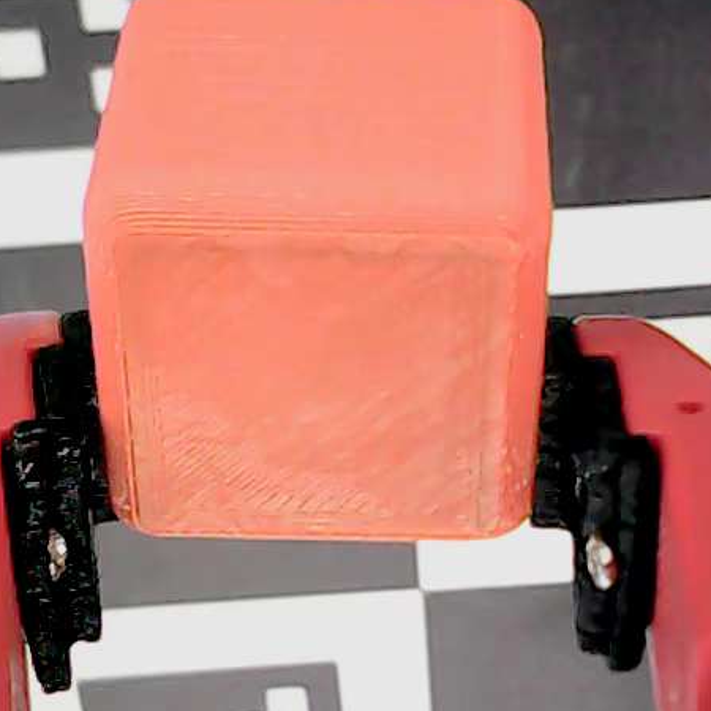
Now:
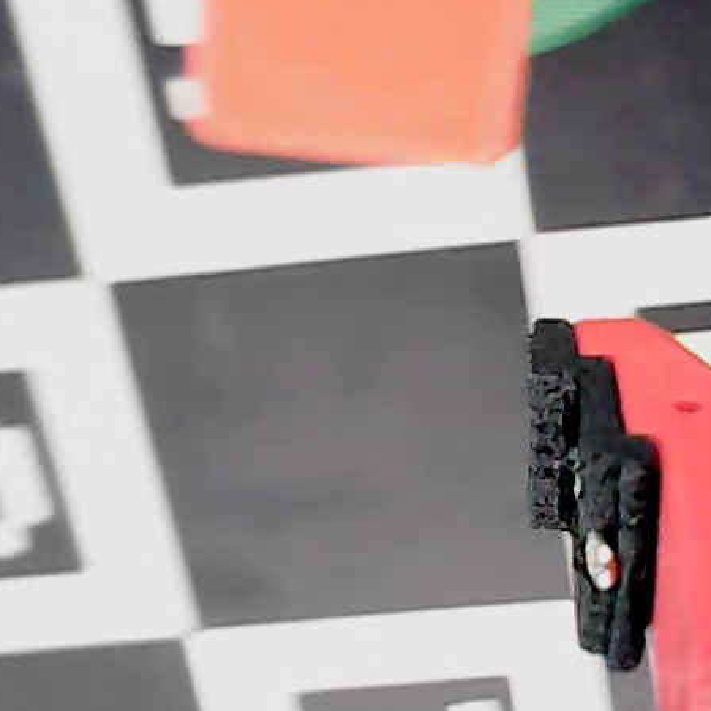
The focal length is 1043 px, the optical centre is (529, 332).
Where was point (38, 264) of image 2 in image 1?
out of view
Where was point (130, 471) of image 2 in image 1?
out of view
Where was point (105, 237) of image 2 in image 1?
out of view
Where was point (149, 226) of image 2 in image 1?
out of view
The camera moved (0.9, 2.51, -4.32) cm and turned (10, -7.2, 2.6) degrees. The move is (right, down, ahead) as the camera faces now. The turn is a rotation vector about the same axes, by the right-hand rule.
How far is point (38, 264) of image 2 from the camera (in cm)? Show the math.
In image 1: out of view, so can't triangulate
Depth ≈ 18.5 cm
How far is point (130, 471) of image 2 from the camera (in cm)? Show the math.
In image 1: out of view, so can't triangulate
Depth ≈ 20.1 cm
